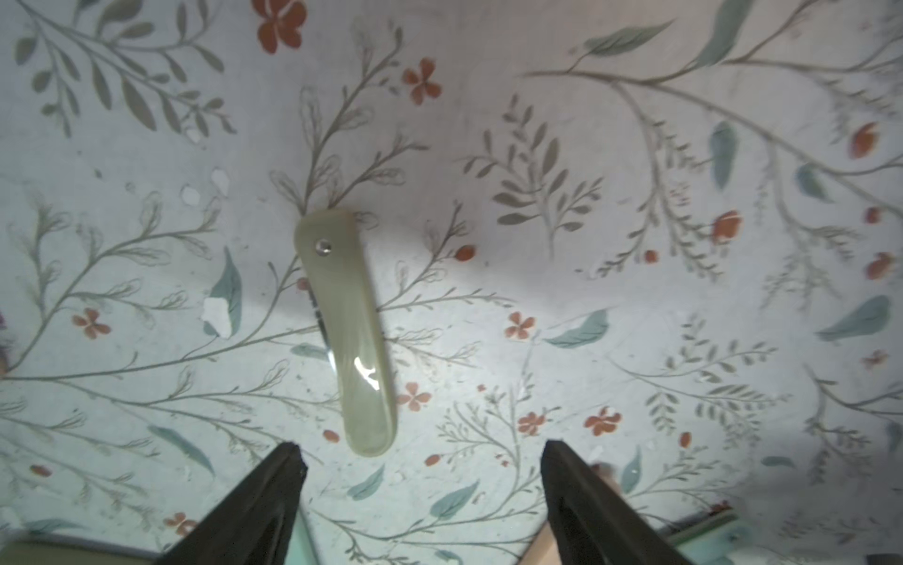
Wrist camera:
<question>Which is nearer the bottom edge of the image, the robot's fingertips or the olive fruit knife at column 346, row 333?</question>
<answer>the robot's fingertips</answer>
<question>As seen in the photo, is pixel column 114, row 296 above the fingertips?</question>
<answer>yes</answer>
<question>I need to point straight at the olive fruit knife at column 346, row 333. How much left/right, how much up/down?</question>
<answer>3.4cm to the left; 1.2cm up</answer>
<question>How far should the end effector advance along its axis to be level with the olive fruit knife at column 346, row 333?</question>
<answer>4.3cm</answer>
